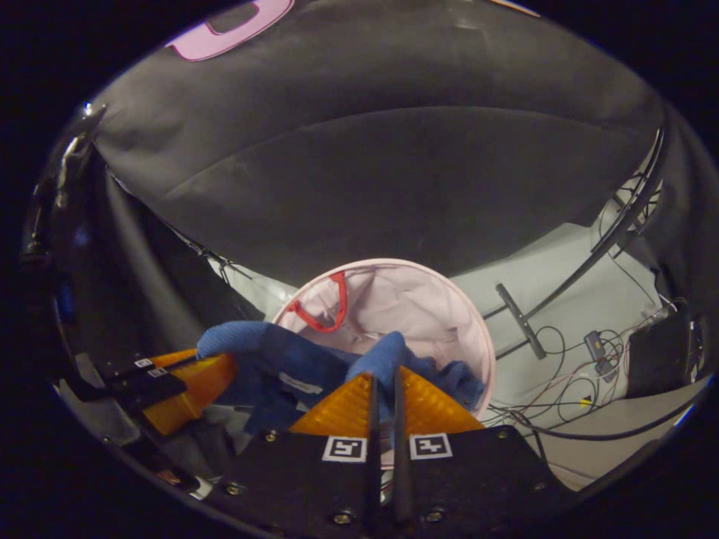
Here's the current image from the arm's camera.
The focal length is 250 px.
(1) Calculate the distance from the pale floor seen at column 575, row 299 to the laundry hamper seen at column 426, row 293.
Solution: 0.742 m
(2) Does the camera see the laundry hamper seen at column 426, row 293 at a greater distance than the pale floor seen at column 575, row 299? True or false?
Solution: False
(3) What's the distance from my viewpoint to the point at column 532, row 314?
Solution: 0.570 m
